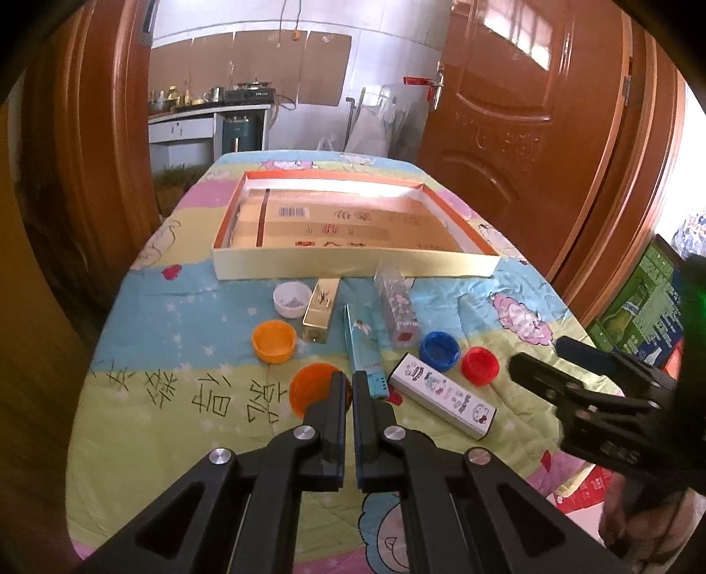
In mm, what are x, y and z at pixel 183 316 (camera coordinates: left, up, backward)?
(131, -6, -184)

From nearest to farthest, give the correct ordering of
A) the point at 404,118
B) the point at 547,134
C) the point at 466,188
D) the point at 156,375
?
the point at 156,375
the point at 547,134
the point at 466,188
the point at 404,118

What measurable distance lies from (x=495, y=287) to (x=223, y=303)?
0.932 ft

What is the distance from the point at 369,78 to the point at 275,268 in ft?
7.378

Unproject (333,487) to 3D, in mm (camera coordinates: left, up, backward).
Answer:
(5, -52, -66)

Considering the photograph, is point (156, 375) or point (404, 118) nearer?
point (156, 375)

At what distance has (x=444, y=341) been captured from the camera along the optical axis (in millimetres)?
199

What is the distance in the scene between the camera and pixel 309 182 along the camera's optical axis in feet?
1.267

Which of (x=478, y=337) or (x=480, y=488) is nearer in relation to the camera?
(x=480, y=488)

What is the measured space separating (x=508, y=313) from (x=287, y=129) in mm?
2081

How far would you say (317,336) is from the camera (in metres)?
0.190

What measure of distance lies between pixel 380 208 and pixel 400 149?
59.55 inches

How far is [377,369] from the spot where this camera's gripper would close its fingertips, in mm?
47

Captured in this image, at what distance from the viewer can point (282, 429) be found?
0.465ft

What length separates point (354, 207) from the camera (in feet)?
1.145

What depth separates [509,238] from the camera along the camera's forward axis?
67.4 centimetres

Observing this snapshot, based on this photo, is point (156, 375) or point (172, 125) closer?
point (156, 375)

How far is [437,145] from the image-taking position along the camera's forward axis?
92.9cm

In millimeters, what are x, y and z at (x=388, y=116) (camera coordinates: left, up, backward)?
(-221, 1108, -1264)

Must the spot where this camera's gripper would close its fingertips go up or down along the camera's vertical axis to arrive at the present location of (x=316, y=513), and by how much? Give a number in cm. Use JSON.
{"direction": "down", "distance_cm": 7.1}

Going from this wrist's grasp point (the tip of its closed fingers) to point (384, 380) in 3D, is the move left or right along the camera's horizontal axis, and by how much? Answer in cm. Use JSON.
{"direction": "right", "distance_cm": 2.2}

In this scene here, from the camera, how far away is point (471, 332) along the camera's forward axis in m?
0.223

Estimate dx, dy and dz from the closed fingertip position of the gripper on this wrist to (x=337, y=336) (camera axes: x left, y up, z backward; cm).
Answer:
(1.0, 1.4, -6.9)

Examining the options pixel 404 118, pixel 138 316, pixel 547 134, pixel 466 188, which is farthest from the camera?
pixel 404 118

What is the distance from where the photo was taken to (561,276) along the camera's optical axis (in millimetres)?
547

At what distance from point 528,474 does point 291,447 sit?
17.0 cm

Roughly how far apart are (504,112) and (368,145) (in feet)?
3.136
